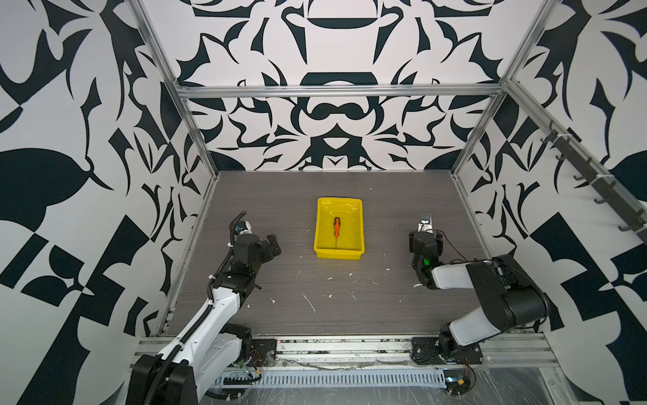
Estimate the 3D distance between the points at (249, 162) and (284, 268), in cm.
57.4
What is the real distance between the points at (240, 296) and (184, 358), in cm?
17.1
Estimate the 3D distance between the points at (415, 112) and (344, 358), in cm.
92.9
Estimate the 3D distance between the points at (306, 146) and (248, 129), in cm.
26.6
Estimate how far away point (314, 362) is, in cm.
74.4
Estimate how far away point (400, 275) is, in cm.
92.0
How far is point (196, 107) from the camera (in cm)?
101.4
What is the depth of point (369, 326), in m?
0.803
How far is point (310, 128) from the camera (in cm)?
110.4
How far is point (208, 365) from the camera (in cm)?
52.2
